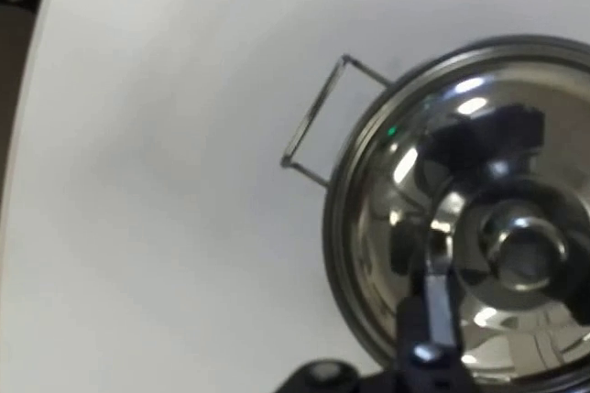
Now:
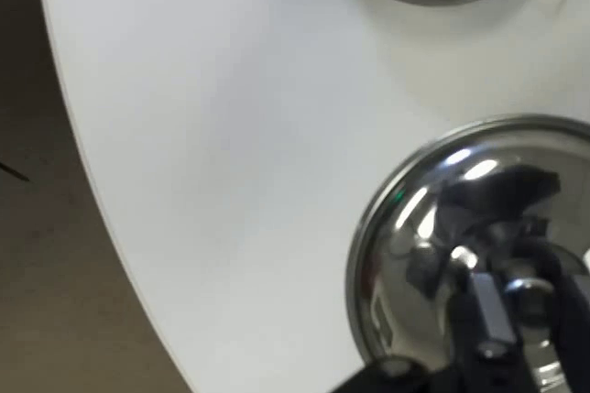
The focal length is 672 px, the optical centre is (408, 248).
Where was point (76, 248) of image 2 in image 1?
hidden
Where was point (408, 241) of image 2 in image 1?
moved
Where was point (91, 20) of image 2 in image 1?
[57, 225]
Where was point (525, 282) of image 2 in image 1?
moved
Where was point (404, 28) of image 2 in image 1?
hidden
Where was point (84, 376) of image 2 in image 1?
hidden
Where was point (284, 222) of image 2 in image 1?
out of view
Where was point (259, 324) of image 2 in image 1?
out of view
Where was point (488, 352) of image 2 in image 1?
on the gripper
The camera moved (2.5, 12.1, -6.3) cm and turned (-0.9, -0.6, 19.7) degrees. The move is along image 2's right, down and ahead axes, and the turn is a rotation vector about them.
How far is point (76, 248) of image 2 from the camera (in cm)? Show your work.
Same point in image 1: hidden, so can't triangulate
Depth by eye ≈ 106.4 cm
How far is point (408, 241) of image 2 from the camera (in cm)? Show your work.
Same point in image 1: it moved, so can't triangulate
Depth by eye ≈ 18.8 cm
